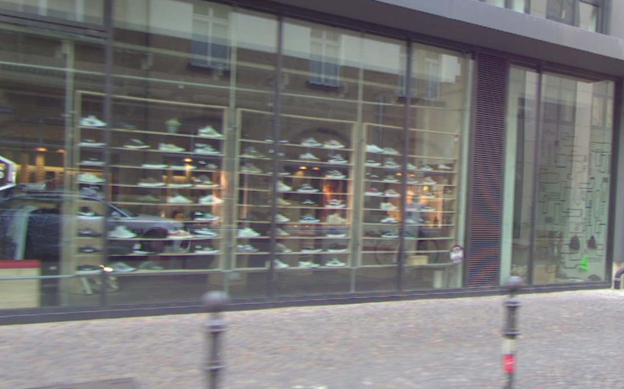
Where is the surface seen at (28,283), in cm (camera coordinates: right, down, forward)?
(-311, 94, 625)

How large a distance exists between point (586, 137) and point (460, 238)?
13.2ft

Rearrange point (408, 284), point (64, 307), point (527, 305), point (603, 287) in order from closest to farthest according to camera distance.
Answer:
point (64, 307) → point (527, 305) → point (408, 284) → point (603, 287)

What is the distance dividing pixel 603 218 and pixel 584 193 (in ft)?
2.02

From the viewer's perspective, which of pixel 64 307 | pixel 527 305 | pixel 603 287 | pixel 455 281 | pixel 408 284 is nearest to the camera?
pixel 64 307

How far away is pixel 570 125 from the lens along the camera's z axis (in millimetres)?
11270

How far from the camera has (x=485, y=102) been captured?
8.94 metres

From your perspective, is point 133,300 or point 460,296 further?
point 460,296

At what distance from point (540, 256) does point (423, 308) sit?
5.59 m

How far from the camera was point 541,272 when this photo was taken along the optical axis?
9786 millimetres

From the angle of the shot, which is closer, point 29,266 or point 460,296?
point 29,266

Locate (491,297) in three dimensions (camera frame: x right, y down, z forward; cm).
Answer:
(276, 152, 852)

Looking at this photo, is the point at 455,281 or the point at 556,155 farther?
the point at 556,155

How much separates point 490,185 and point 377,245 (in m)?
2.19

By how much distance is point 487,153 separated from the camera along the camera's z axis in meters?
8.99

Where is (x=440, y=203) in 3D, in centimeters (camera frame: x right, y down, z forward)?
(203, 14, 876)

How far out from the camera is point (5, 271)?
20.1ft

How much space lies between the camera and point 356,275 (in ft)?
32.7

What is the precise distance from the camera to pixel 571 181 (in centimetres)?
1116

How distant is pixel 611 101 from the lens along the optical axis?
10.5 m

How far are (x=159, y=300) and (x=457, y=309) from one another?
3.78 metres

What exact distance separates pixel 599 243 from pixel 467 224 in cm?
348

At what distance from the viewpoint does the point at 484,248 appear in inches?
355
